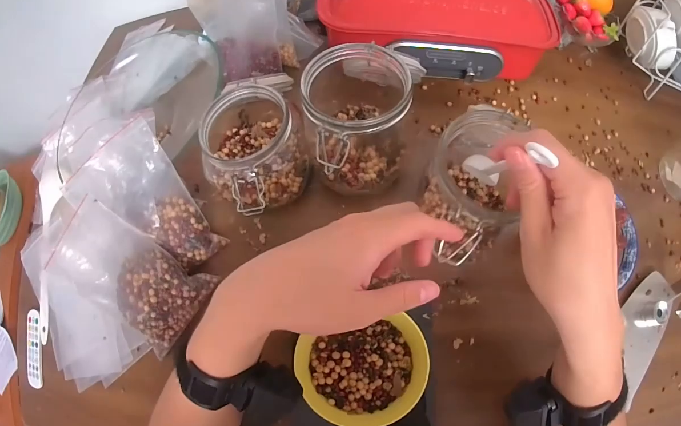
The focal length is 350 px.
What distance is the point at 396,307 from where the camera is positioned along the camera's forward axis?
0.217 meters

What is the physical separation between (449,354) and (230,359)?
23.6 cm

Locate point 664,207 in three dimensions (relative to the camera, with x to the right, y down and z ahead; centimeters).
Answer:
(48.0, -2.2, 35.8)

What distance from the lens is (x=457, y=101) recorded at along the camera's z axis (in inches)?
17.47

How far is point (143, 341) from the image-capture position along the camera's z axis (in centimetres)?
35.8

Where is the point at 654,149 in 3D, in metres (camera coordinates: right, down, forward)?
(0.499, -0.119, 0.392)

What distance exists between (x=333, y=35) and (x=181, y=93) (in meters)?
0.245

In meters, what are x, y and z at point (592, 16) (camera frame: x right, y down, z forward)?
(0.379, -0.325, 0.380)

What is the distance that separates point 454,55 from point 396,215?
0.274m

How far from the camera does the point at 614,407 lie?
0.168 metres

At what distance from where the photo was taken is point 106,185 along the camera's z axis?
300mm

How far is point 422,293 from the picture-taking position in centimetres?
22.3

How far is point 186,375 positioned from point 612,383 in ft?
1.002

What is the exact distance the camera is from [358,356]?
0.304 metres

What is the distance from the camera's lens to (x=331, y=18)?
1.283ft

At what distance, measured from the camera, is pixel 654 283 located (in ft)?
1.043
